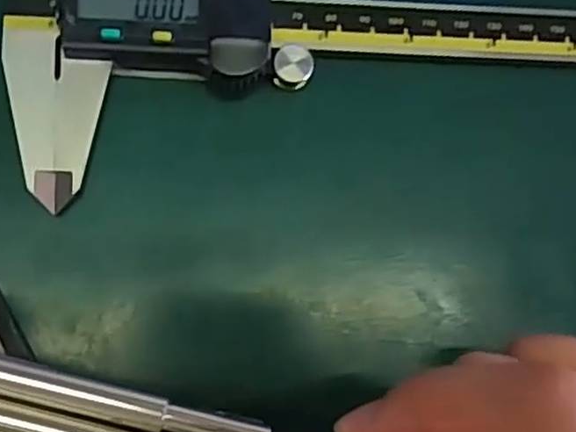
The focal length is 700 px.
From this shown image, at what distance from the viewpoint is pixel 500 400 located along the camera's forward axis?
0.398 feet

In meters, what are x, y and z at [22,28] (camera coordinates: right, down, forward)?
(-0.075, -0.053, 0.197)

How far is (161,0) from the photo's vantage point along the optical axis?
199mm

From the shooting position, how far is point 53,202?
190mm

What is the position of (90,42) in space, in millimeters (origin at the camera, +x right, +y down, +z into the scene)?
(-55, -47, 192)

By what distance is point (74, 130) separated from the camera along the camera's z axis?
0.194m

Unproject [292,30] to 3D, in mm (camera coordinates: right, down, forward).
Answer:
(1, -54, 210)

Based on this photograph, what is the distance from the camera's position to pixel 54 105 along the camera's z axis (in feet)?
0.637

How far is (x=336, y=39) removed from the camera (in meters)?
0.212

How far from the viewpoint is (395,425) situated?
0.129 m

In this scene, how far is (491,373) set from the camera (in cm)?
12.5

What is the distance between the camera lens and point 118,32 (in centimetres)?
19.3
